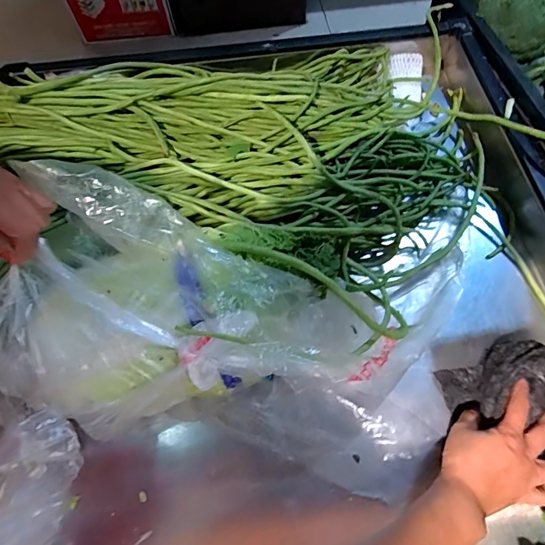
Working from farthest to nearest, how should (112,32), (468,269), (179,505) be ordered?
(112,32) > (468,269) > (179,505)

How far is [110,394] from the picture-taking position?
363mm

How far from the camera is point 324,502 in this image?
0.426 m

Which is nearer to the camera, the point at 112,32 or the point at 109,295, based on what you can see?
the point at 109,295

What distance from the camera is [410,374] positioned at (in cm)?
46.4

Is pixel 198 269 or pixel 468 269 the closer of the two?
pixel 198 269

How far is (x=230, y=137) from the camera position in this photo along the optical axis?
0.518 meters

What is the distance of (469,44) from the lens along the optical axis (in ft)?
1.892

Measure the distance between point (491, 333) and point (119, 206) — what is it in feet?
1.459

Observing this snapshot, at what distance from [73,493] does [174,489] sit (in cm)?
10.1

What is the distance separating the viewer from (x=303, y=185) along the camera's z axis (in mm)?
487

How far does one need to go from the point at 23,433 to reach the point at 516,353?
467 mm

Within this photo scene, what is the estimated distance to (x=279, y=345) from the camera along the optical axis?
0.322 metres

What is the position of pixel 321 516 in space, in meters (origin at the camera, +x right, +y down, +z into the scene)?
(0.052, 0.250, 0.421)

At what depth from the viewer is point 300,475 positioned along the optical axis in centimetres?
43.4

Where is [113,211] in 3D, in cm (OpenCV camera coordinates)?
(-11.6, -4.6, 29.4)

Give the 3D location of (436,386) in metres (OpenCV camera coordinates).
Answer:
(0.193, 0.133, 0.459)

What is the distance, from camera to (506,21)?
0.561 meters

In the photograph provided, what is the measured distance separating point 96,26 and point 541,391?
6.803 feet

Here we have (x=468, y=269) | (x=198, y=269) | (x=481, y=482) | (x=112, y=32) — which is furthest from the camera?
(x=112, y=32)

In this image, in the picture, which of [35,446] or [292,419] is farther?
[292,419]

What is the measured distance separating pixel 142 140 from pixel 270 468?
429 mm

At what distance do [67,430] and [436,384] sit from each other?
0.378m
